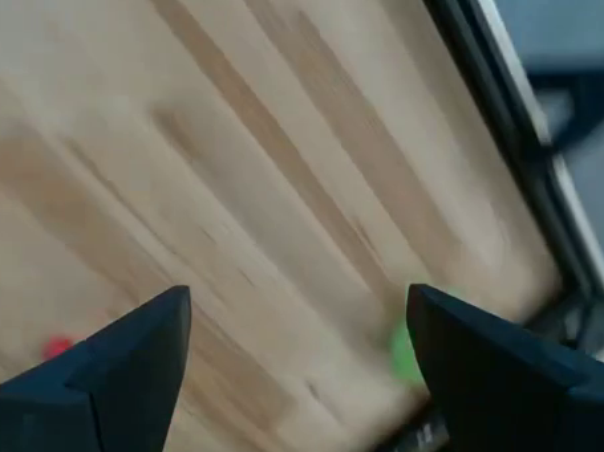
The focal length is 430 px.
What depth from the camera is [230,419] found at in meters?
0.33

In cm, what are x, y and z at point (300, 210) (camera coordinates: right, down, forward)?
(-0.2, -1.1, 30.5)

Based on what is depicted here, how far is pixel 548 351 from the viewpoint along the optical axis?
73 mm

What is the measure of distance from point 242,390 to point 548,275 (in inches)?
11.30

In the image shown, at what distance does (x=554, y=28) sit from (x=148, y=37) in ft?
1.02

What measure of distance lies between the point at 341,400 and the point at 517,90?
0.905ft

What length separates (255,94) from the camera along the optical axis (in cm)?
27.2

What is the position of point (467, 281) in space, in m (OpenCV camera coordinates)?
(0.137, 0.047, 0.373)

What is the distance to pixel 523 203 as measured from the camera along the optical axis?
37.0 centimetres

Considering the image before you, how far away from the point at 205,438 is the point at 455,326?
0.994ft

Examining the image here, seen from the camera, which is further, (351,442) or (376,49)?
(351,442)

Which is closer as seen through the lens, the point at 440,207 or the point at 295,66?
the point at 295,66

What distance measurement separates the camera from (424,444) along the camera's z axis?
0.40 meters

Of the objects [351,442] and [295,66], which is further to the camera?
[351,442]

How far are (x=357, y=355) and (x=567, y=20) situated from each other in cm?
31.4

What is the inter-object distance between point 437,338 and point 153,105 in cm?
22.1

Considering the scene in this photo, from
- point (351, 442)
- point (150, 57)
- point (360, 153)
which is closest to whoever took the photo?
point (150, 57)

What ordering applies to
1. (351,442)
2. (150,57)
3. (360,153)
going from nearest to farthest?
(150,57) → (360,153) → (351,442)

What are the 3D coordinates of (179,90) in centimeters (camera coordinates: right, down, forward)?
(-7.5, -8.2, 25.7)

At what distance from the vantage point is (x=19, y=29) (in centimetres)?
22.0

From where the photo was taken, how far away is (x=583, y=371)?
2.61 inches

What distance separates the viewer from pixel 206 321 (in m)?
0.30

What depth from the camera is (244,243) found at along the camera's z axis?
0.975ft
